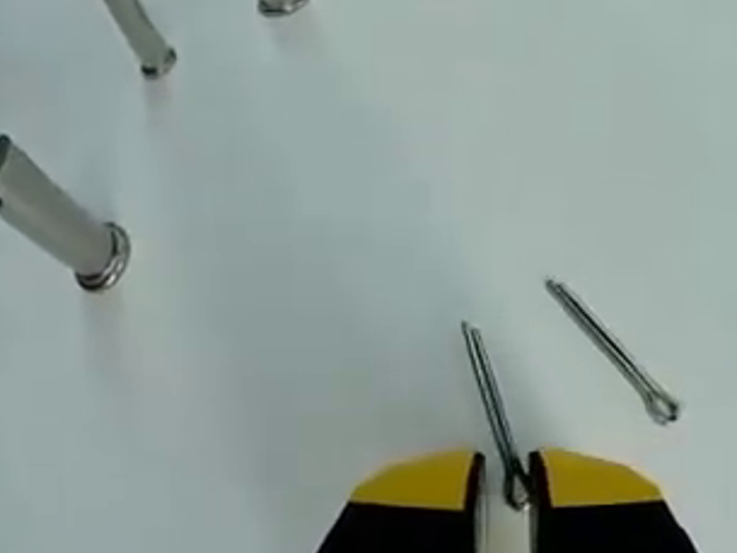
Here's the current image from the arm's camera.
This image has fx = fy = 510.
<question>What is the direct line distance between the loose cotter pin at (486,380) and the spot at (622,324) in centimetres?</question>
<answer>4.1 centimeters</answer>
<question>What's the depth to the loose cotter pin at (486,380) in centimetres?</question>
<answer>13.3 centimeters</answer>
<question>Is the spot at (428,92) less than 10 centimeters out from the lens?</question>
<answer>No</answer>
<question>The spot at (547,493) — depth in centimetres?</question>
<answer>8.9 centimeters</answer>
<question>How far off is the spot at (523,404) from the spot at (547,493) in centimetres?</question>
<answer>4.1 centimeters</answer>
